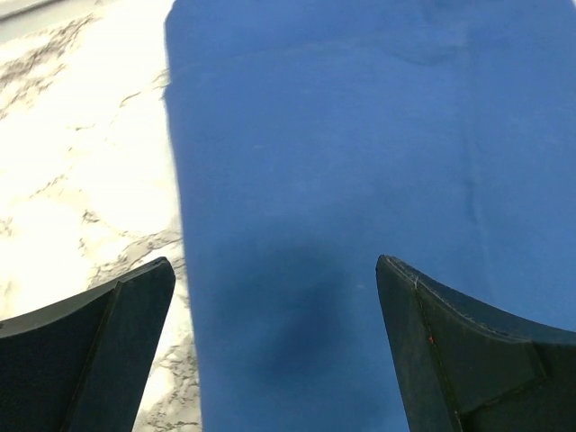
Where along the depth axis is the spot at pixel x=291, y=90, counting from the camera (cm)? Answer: ~19.3 centimetres
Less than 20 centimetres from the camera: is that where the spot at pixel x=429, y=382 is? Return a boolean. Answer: True
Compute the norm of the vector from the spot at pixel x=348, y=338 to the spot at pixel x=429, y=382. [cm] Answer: ~8.8 centimetres
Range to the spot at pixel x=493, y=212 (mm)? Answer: ~199 millimetres
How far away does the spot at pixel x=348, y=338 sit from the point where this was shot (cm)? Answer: ~18.1 centimetres
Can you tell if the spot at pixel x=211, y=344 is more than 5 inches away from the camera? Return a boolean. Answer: True
